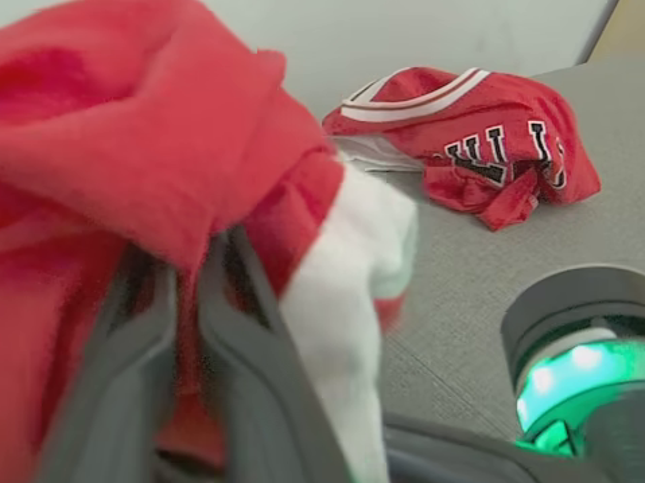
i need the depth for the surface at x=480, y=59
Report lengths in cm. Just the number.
138.4
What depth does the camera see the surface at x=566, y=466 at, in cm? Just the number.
13.2
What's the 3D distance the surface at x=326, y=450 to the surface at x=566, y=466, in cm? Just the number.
7.8
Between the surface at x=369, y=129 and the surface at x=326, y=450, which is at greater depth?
surface at x=369, y=129
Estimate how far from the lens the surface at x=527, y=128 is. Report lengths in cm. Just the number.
56.1
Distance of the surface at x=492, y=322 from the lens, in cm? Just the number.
51.5
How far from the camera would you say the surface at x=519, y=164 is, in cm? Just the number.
58.5
